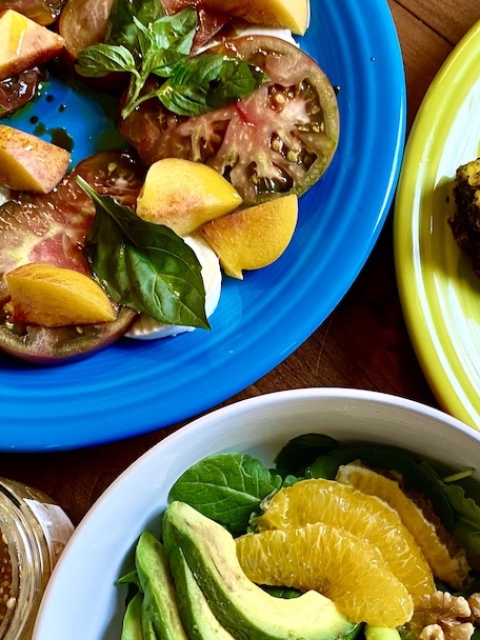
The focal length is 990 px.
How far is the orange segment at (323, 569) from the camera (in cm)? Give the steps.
Opposite edges: (235, 540), (413, 612)
Physical size: about 5.8 cm
Size in pixels = sqrt((413 - 235)^2 + (612 - 540)^2) = 192 px
Depth = focal length * physical size / size in pixels = 990 * 5.8 / 192 = 29.9 cm
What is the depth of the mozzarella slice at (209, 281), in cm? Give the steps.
Opposite edges: (202, 238), (141, 340)
Physical size: about 4.4 cm
Size in pixels = sqrt((202 - 141)^2 + (340 - 238)^2) = 119 px
Depth = focal length * physical size / size in pixels = 990 * 4.4 / 119 = 36.6 cm
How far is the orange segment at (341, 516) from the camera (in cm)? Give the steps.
Opposite edges: (262, 505), (434, 581)
Physical size: about 5.9 cm
Size in pixels = sqrt((434 - 262)^2 + (581 - 505)^2) = 188 px
Depth = focal length * physical size / size in pixels = 990 * 5.9 / 188 = 31.1 cm
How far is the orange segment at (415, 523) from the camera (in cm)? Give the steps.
Opposite edges: (348, 464), (467, 578)
Physical size: about 5.4 cm
Size in pixels = sqrt((467 - 348)^2 + (578 - 464)^2) = 165 px
Depth = focal length * physical size / size in pixels = 990 * 5.4 / 165 = 32.4 cm
